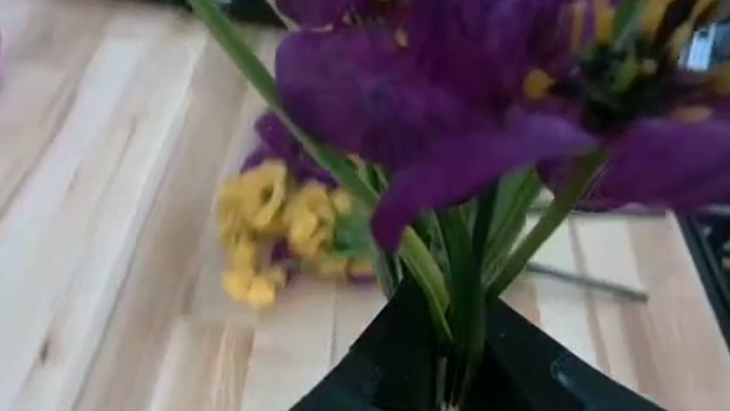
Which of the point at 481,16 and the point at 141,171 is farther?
the point at 141,171

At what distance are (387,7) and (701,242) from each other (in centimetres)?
45.5

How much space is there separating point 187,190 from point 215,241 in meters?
0.04

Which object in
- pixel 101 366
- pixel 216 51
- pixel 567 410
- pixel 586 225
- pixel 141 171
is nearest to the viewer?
pixel 567 410

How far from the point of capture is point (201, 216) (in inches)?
14.48

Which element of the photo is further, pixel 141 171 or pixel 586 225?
pixel 586 225

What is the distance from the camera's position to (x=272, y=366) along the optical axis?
0.31m

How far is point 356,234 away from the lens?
1.106ft

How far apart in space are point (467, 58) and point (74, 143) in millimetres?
377

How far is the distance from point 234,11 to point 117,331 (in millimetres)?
310

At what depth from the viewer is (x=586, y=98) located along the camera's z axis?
72 millimetres

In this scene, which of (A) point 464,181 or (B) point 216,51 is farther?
(B) point 216,51

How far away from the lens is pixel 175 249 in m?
0.35

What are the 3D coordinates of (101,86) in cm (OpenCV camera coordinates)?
(-19.5, -8.8, 42.7)

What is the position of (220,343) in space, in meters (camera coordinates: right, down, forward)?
(-0.080, 0.077, 0.315)

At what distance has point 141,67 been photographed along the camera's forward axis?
0.45 m

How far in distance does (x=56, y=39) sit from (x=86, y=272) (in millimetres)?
224

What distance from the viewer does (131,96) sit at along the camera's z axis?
1.396ft

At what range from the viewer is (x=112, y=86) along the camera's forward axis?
429 mm

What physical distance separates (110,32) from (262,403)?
33.6 cm

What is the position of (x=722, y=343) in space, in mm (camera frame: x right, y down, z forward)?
(249, 97, 378)

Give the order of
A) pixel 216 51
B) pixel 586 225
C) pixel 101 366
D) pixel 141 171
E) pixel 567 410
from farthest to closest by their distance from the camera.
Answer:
pixel 216 51, pixel 586 225, pixel 141 171, pixel 101 366, pixel 567 410

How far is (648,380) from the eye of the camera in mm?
348
